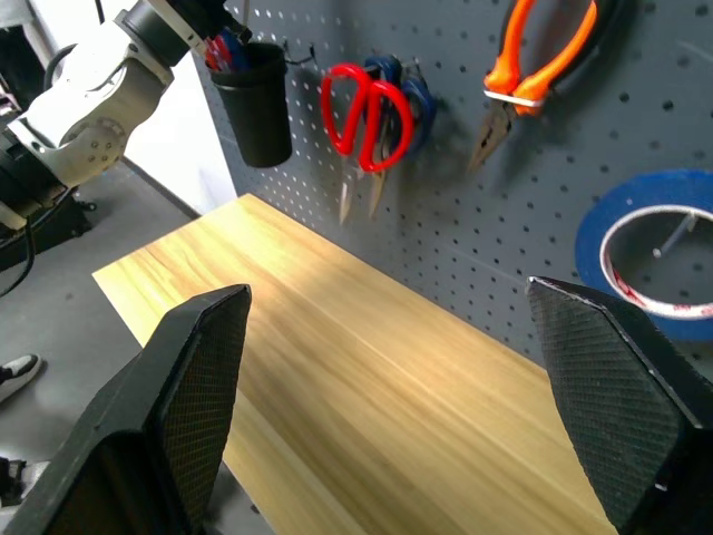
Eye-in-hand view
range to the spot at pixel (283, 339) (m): 0.533
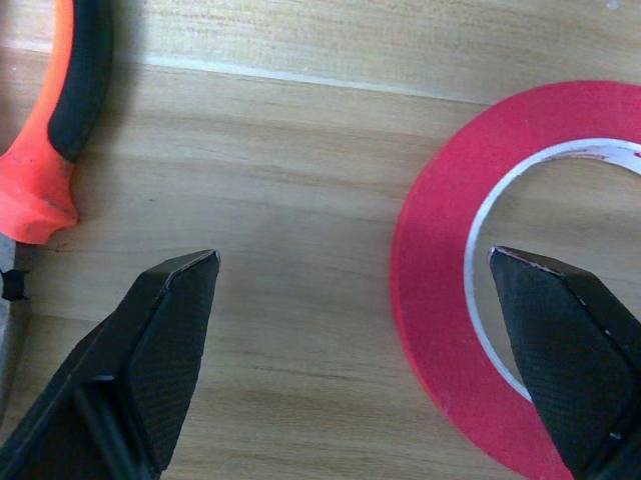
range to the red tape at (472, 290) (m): 0.112
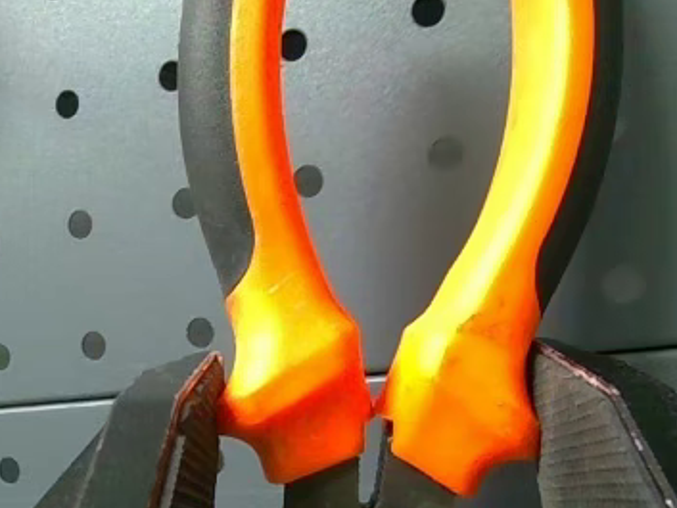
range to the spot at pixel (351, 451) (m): 0.090
